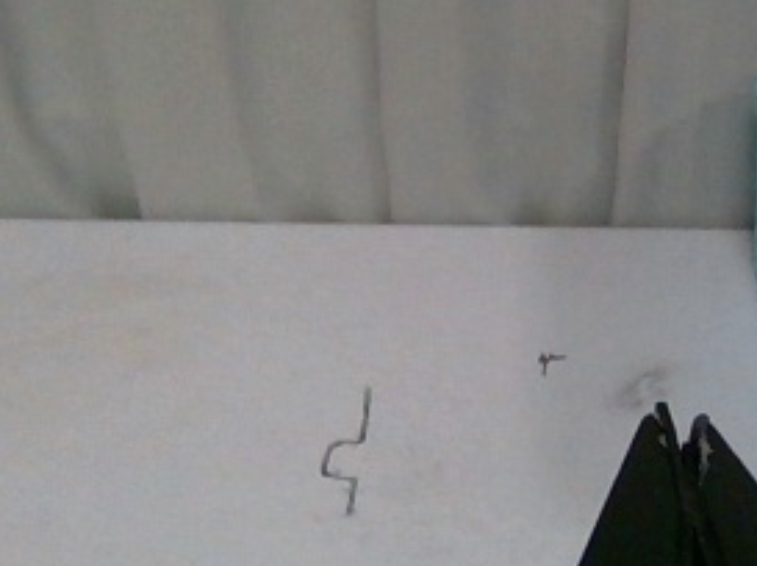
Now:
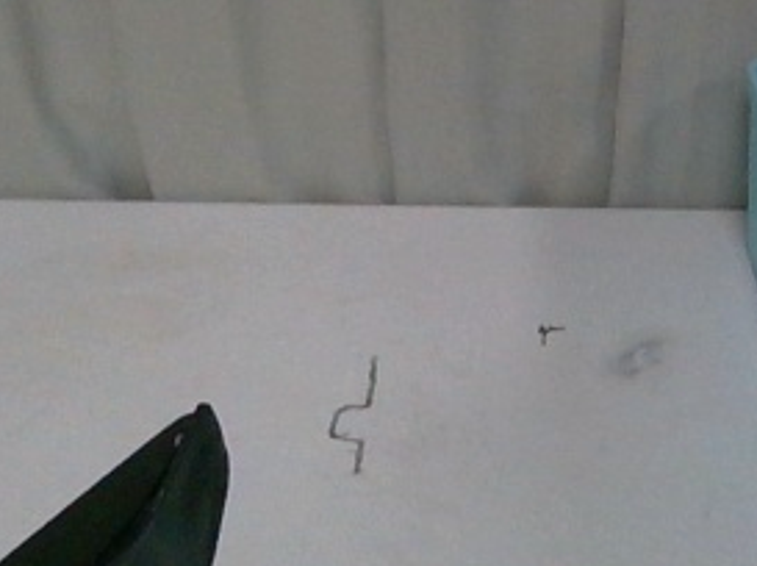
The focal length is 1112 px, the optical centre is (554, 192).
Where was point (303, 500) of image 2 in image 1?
[293, 543]
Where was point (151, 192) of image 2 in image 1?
[138, 211]
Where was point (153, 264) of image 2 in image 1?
[141, 288]
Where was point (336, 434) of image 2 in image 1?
[328, 472]
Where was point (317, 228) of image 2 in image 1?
[310, 250]
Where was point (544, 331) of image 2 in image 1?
[545, 360]
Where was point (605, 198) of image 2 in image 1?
[608, 217]
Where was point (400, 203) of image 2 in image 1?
[396, 223]
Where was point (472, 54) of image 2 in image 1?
[470, 71]
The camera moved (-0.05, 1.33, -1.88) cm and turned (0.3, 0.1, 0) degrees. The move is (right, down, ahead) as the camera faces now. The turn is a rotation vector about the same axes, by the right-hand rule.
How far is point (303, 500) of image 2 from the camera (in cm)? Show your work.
Same point in image 1: (293, 543)
Lens distortion: small
Without the rotation = (293, 543) rotated by (-0.3, -0.1, 0) degrees = (291, 550)
Parallax in y = 550 − 500 = 50 px
Pixels from centre = 550 − 192 = 358 px
Depth = (focal length × move down − pixels from centre × move ahead) ÷ parallax = (1112 × 1.33 − 358 × (-1.88)) ÷ 50 = (1478.96 − (-673.04)) ÷ 50 = 2152 ÷ 50 = 43.0 cm
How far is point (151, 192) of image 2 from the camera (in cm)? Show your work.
Same point in image 1: (138, 211)
Lens distortion: small
Without the rotation = (138, 211) rotated by (-0.3, -0.1, 0) degrees = (136, 217)
Parallax in y = 217 − 192 = 25 px
Pixels from centre = 217 − 192 = 25 px
Depth = (focal length × move down − pixels from centre × move ahead) ÷ parallax = (1112 × 1.33 − 25 × (-1.88)) ÷ 25 = (1478.96 − (-47)) ÷ 25 = 1525.96 ÷ 25 = 61.0 cm
